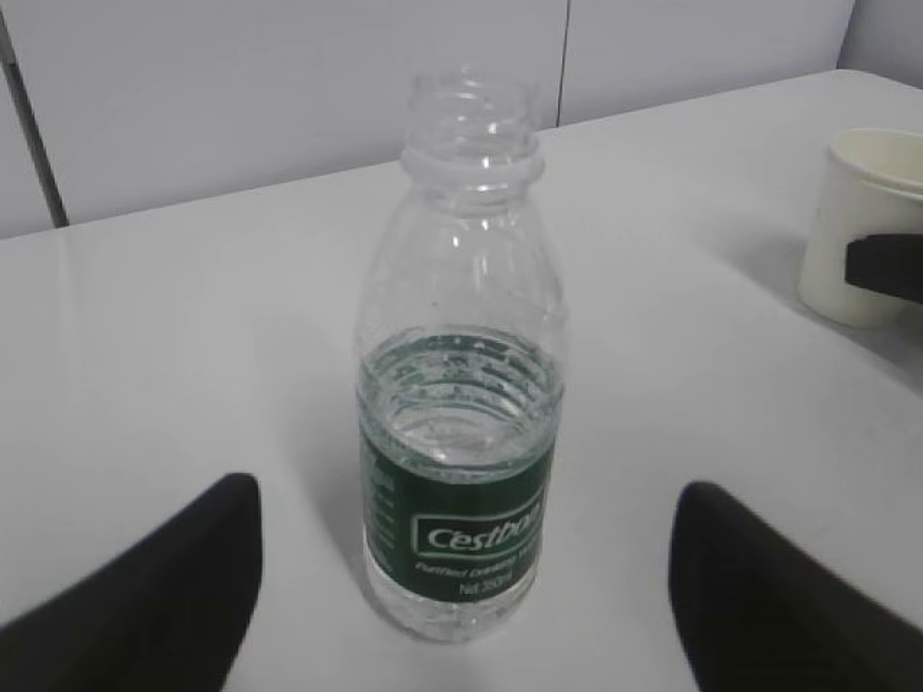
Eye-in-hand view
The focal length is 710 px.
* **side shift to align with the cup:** right: 19.0 cm
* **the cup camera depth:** 33.7 cm
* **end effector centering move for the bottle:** left: 0.2 cm / up: 1.1 cm
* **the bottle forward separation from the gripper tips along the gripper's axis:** 6.7 cm
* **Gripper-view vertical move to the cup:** up
